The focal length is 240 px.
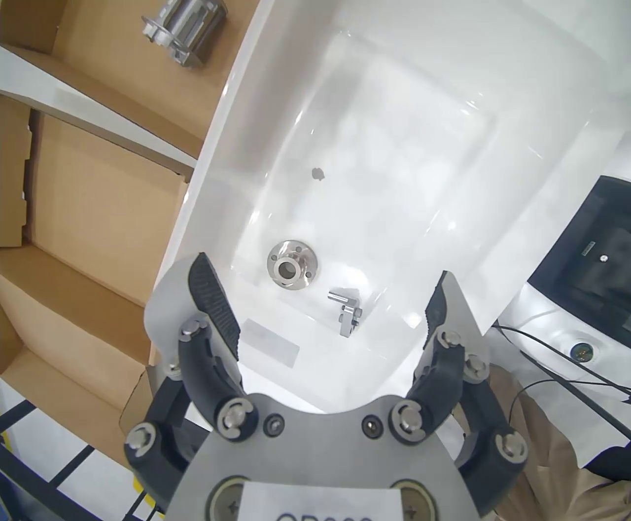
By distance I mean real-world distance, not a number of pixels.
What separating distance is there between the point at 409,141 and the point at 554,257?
11.71 inches

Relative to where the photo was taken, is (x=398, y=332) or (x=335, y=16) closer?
(x=335, y=16)

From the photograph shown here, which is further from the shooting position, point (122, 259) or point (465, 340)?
point (122, 259)

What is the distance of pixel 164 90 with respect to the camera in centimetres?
23.0

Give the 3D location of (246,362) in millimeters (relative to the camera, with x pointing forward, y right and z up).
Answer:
(319, -92, -137)

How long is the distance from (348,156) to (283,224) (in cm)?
9.4

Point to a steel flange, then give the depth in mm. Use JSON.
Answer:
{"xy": [293, 259], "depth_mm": 251}

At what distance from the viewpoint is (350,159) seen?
0.23 meters

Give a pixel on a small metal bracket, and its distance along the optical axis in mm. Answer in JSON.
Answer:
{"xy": [348, 311], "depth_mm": 251}

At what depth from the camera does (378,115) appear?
212 mm

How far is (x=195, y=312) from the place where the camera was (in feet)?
0.29

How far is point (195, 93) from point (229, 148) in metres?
0.11

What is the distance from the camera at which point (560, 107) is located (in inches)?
7.25

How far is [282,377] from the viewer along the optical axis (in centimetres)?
31.6

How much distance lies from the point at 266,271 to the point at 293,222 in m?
0.07

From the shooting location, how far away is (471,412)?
7.6 cm

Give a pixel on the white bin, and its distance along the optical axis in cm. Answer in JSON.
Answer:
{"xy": [444, 123], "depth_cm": 20.5}

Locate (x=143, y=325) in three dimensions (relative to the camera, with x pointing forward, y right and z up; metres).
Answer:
(0.290, -0.215, -0.080)

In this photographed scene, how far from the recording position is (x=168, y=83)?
228mm

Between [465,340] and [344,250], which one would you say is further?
[344,250]
